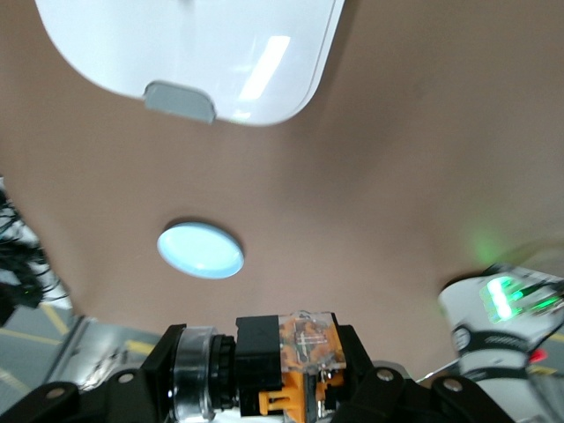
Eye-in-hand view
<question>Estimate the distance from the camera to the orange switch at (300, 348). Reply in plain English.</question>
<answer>Close to 12.9 cm.</answer>
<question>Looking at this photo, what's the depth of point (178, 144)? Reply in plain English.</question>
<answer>54.3 cm from the camera.</answer>
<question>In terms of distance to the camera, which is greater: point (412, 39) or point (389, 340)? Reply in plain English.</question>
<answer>I'd go with point (389, 340).</answer>
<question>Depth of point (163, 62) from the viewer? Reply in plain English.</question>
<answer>Around 29.1 cm.</answer>
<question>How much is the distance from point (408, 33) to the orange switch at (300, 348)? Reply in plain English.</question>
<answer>Approximately 39.0 cm.</answer>
